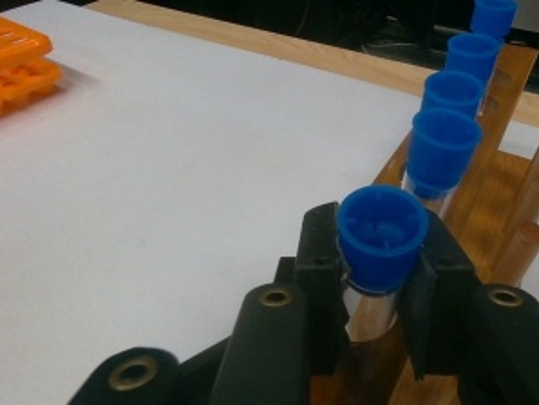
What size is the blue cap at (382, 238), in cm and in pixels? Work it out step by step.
Real size ≈ 2.4 cm
Edges: (382, 187), (382, 295)
Size in pixels = 295 − 187 = 108 px
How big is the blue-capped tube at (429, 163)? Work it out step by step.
Real size ≈ 1.9 cm
Edges: (414, 195), (455, 112)
Size in pixels = √((455 − 414)² + (195 − 112)²) = 93 px
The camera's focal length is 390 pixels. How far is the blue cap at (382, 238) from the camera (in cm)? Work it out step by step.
Depth = focal length × real size ÷ size in pixels = 390 × 2.4 ÷ 108 = 8.7 cm
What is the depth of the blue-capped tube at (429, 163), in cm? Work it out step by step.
Depth = focal length × real size ÷ size in pixels = 390 × 1.9 ÷ 93 = 8.0 cm
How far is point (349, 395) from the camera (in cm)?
9.0
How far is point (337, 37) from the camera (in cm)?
168.7
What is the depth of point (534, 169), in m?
0.183
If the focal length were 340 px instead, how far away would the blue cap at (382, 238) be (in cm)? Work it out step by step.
Depth = focal length × real size ÷ size in pixels = 340 × 2.4 ÷ 108 = 7.6 cm
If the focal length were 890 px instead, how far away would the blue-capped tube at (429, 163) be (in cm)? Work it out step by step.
Depth = focal length × real size ÷ size in pixels = 890 × 1.9 ÷ 93 = 18.2 cm
